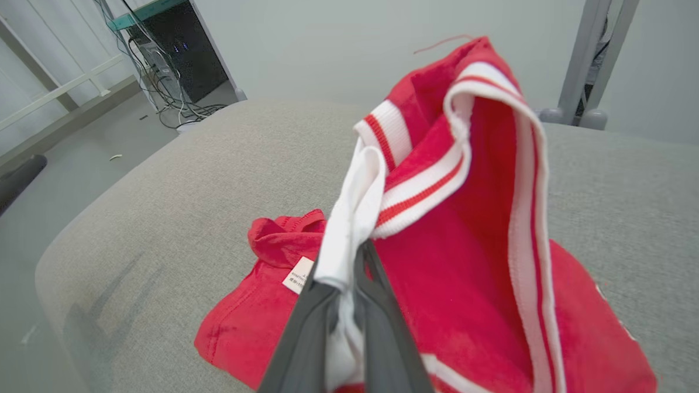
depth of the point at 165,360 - 235 millimetres
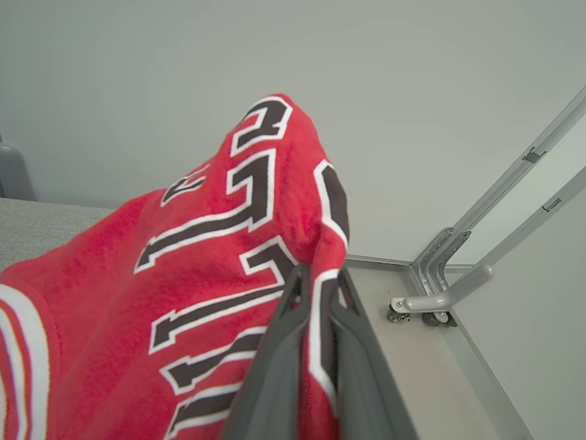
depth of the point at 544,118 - 596 millimetres
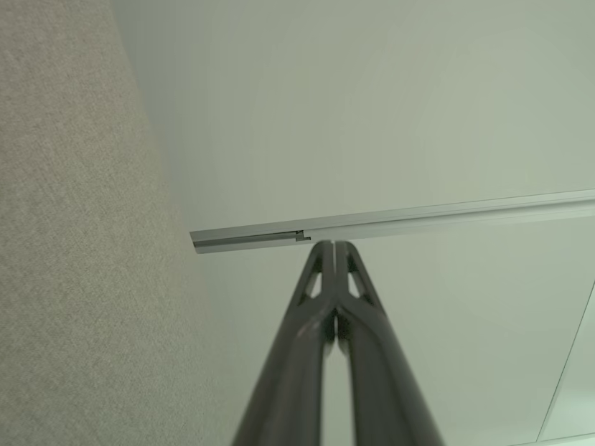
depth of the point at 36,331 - 197 millimetres
